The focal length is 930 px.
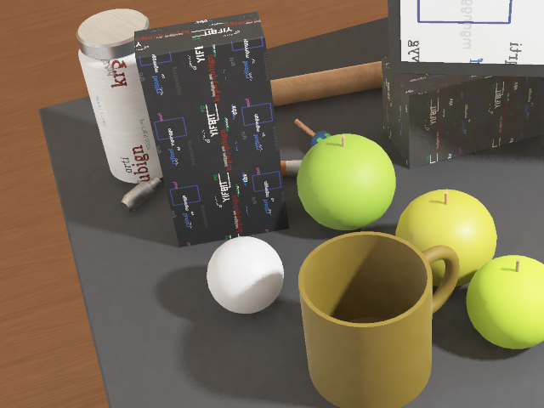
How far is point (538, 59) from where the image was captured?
666 millimetres

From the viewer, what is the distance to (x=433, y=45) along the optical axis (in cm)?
67.6

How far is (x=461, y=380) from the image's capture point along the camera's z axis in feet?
2.062

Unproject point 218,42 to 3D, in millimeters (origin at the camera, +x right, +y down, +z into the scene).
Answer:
(-37, -112, 644)

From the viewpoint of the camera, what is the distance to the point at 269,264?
2.186 feet

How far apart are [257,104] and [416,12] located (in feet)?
0.431

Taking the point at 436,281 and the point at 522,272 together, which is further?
the point at 436,281

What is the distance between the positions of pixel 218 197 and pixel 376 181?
0.124 meters

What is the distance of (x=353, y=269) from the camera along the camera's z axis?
64.3 cm

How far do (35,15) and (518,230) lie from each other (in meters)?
2.120

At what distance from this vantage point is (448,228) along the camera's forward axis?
651 mm

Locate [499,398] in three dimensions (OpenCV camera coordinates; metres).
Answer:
(0.150, 0.128, 0.614)

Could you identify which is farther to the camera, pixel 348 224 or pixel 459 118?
pixel 459 118

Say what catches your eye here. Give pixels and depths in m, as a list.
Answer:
- mug [371, 295]: 0.659 m
- plug [139, 195]: 0.794 m
- jar [119, 93]: 0.757 m
- box [214, 127]: 0.686 m

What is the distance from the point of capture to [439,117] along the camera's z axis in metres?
0.776

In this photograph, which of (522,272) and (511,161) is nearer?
(522,272)

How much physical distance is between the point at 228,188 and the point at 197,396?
16.8cm

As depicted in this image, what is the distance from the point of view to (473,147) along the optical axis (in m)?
0.807
